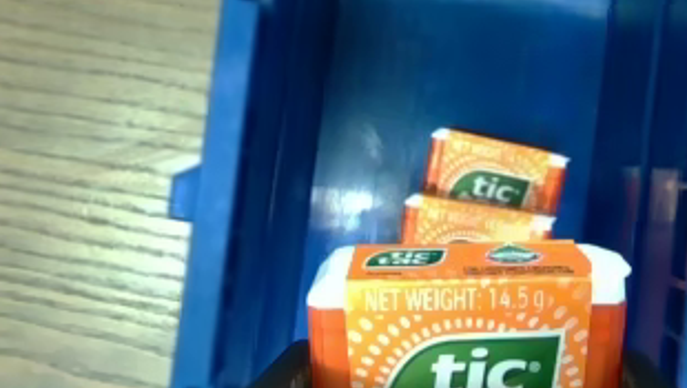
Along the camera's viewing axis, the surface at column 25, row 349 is 22.9 cm out.
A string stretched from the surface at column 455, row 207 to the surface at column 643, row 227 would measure 4.3 cm.
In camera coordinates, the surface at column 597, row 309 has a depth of 8.2 cm.
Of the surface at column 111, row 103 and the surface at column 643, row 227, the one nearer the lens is the surface at column 643, row 227.
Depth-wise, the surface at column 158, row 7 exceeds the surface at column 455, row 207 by 5.6 cm.
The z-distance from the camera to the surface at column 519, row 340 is 8.3 cm.
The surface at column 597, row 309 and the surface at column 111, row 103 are 17.6 cm apart.
